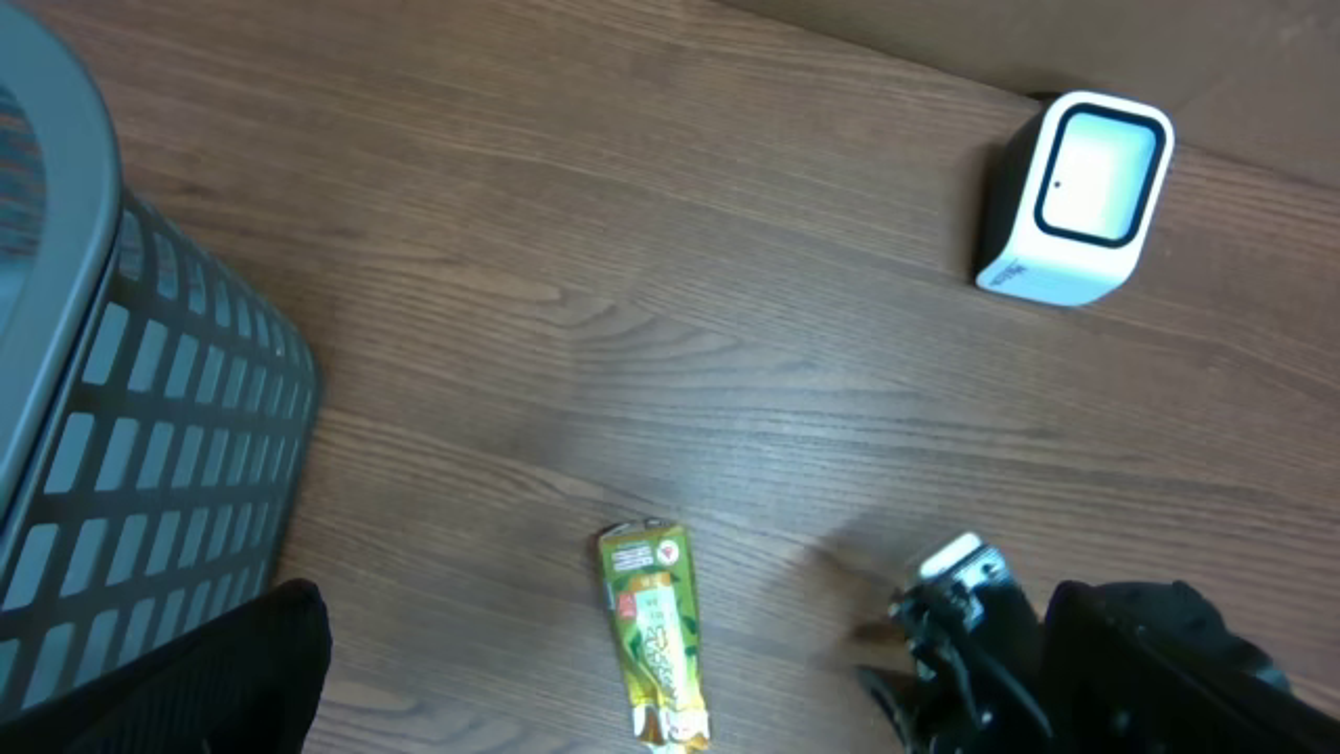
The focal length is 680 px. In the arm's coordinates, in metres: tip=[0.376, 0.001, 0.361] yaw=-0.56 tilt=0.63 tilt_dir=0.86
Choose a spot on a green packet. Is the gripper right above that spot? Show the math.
Green packet: pixel (643, 545)
Spot straight below the gripper: (612, 521)
Gap right in the picture ≈ 0.019 m
Gap up in the picture ≈ -0.013 m
Picture right, in the arm's axes = (cos(yaw), sin(yaw)) = (cos(-0.56), sin(-0.56)) = (0.847, -0.531)
Picture up, in the arm's axes = (-sin(yaw), cos(yaw)) = (0.531, 0.847)
Move = gap right × picture right + gap up × picture up = 0.019 × (0.847, -0.531) + (-0.013) × (0.531, 0.847) = (0.009, -0.021) m
Goal = tip + move = (0.376, 0.001) + (0.009, -0.021) = (0.385, -0.020) m
Length of the move = √(0.009² + (-0.021)²) = 0.023 m
Lined up (within 0.02 m)? 0.023 ≥ 0.02, so no
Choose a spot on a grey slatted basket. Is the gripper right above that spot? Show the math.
Grey slatted basket: pixel (160, 380)
Spot straight below the gripper: (612, 521)
Gap right in the picture ≈ -0.175 m
Gap up in the picture ≈ 0.059 m
Picture right, in the arm's axes = (cos(yaw), sin(yaw)) = (cos(-0.56), sin(-0.56)) = (0.847, -0.531)
Picture up, in the arm's axes = (-sin(yaw), cos(yaw)) = (0.531, 0.847)
Move = gap right × picture right + gap up × picture up = -0.175 × (0.847, -0.531) + 0.059 × (0.531, 0.847) = (-0.117, 0.143) m
Goal = tip + move = (0.376, 0.001) + (-0.117, 0.143) = (0.259, 0.144) m
Length of the move = √((-0.117)² + 0.143²) = 0.185 m
Lined up (within 0.02 m)? 0.185 ≥ 0.02, so no
